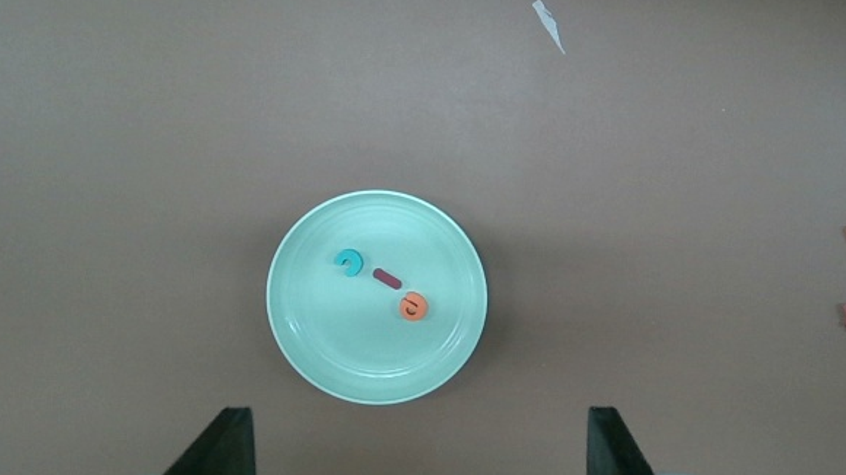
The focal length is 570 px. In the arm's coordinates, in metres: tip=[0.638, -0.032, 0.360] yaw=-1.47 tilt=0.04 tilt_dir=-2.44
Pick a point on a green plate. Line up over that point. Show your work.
Green plate: at (342, 330)
Going straight down, the gripper lands at: (437, 226)
Error right in the image ≈ -0.092 m
Error up in the image ≈ -0.097 m
Image right, in the arm's axes = (cos(yaw), sin(yaw)) = (cos(-1.47), sin(-1.47)) = (0.101, -0.995)
Image up, in the arm's axes = (-sin(yaw), cos(yaw)) = (0.995, 0.101)
Move = error right × image right + error up × image up = -0.092 × (0.101, -0.995) + (-0.097) × (0.995, 0.101) = (-0.106, 0.082) m
New position = tip + move = (0.638, -0.032) + (-0.106, 0.082) = (0.532, 0.050) m
Distance to move = √((-0.106)² + 0.082²) = 0.134 m
Lined up already (within 0.02 m)? 0.134 ≥ 0.02, so no
